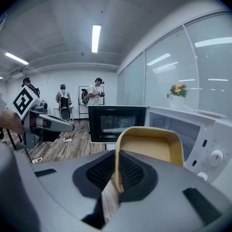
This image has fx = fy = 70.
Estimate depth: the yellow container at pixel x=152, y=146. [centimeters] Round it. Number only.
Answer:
15
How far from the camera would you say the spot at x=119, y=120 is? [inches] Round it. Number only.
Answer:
16
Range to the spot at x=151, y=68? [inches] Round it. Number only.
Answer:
46
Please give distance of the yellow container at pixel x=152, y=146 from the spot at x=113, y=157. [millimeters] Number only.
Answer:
105
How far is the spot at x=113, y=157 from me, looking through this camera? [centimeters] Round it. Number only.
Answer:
10
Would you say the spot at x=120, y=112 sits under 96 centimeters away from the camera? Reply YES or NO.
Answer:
YES
